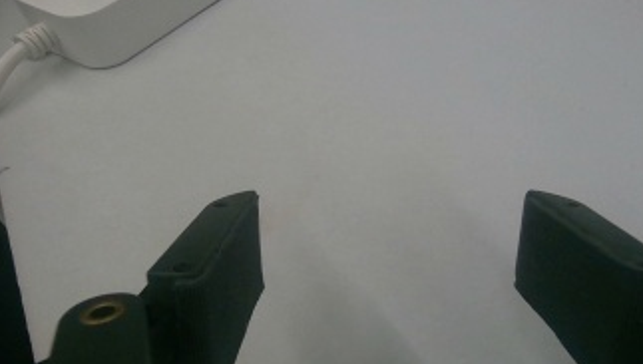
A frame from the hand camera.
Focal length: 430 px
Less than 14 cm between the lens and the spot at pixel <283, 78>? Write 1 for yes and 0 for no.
0
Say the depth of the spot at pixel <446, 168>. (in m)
Somewhere near 0.183 m.
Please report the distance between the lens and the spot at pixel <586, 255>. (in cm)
The camera is 7.7 cm from the spot at pixel <586, 255>.
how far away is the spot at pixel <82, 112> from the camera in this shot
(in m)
Estimated at 0.223 m.
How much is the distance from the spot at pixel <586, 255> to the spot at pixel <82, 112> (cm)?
~22.8 cm
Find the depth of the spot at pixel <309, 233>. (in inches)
Close to 6.5 in.
